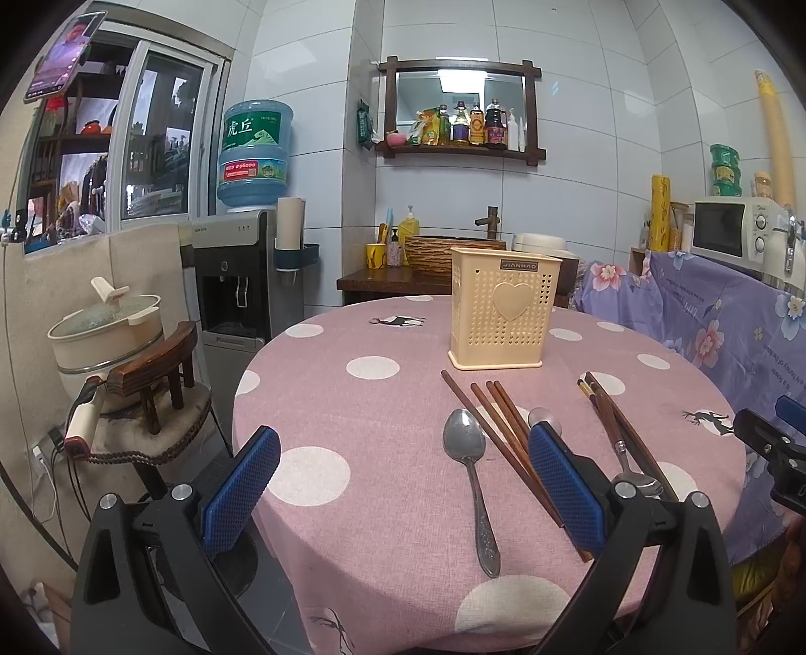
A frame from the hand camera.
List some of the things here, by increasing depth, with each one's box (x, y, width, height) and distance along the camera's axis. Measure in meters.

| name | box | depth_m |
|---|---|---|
| wooden chopstick | [441, 370, 123, 157] | 0.203 |
| wooden chopstick | [584, 372, 95, 130] | 0.228 |
| metal spoon | [443, 409, 57, 169] | 0.246 |
| wooden chopstick | [471, 382, 69, 101] | 0.251 |
| wooden chopstick | [486, 380, 107, 183] | 0.276 |
| metal spoon | [527, 408, 35, 28] | 0.277 |
| beige plastic utensil holder | [448, 248, 113, 122] | 0.371 |
| wooden chair | [107, 321, 90, 114] | 0.392 |
| black water dispenser | [192, 208, 112, 235] | 0.916 |
| woven basin | [405, 236, 102, 41] | 1.007 |
| yellow cup | [366, 243, 20, 27] | 1.268 |

